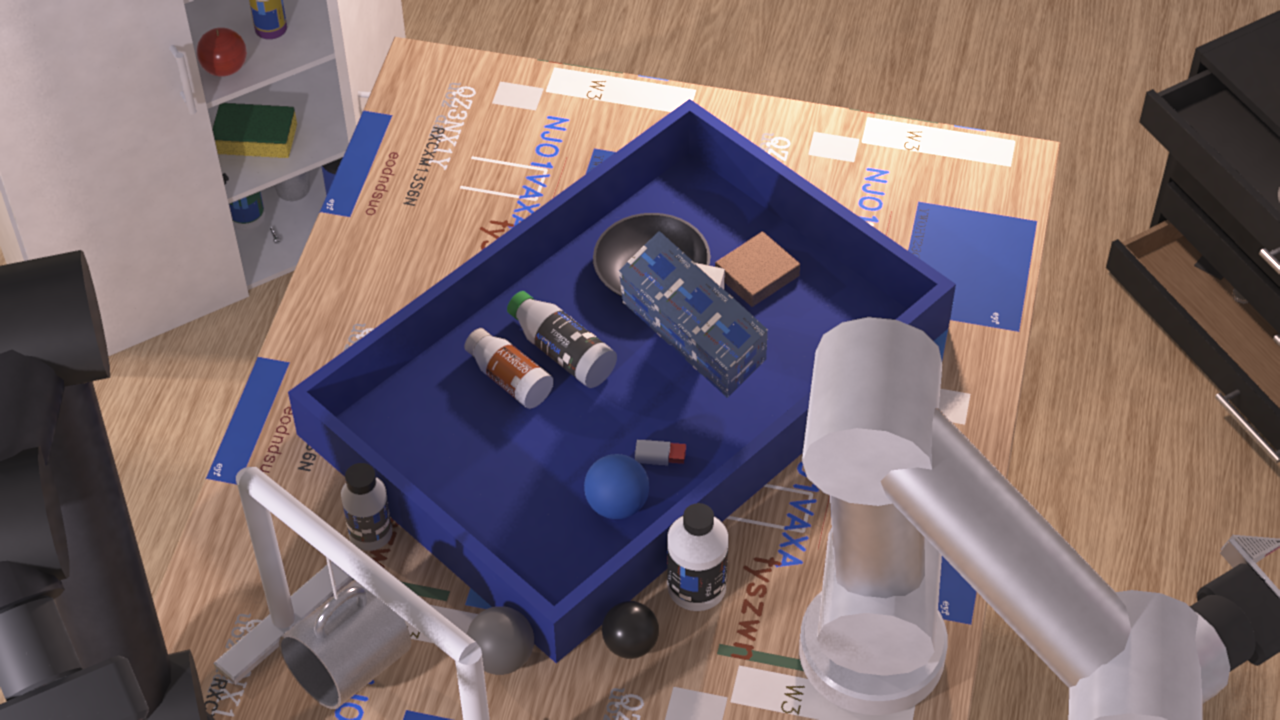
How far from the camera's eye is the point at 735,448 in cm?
238.9

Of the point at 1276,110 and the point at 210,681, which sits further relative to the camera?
the point at 1276,110

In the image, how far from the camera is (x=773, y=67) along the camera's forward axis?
12.373ft

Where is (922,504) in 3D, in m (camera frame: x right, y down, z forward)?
(0.236, 0.121, 1.890)

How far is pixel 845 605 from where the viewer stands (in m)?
2.09

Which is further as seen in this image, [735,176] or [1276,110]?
[1276,110]

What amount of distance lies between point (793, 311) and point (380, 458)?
19.91 inches

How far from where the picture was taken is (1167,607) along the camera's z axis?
6.198ft

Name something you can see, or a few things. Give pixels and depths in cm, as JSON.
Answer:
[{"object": "mug", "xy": [344, 645], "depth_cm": 211.4}]

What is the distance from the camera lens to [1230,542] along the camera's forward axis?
200.9cm

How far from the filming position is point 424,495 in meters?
2.27

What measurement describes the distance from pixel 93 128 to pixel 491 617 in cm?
119.9

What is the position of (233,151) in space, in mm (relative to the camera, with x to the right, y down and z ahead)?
(-605, -310, 3361)

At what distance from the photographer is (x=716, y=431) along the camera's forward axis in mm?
2403

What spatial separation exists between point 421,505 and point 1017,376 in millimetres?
669

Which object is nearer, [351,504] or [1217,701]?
[351,504]

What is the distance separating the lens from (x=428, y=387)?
8.011ft

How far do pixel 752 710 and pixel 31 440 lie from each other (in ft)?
2.58
